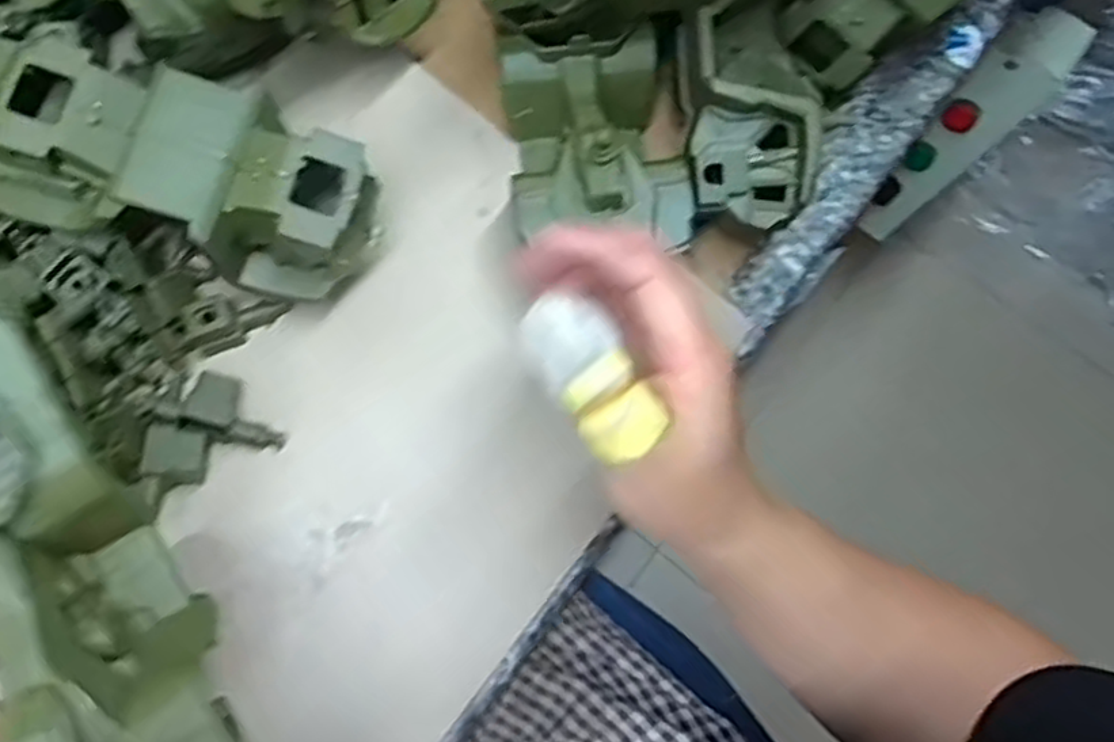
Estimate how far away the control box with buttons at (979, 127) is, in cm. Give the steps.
Edges: (1061, 9), (878, 241)
True size ≈ 28.2 cm
Size in pixels = √((1061 - 878)² + (241 - 9)²) = 295 px
Focal length ≈ 870 px
Depth = focal length · true size / size in pixels = 870 · 28.2 / 295 = 83.2 cm
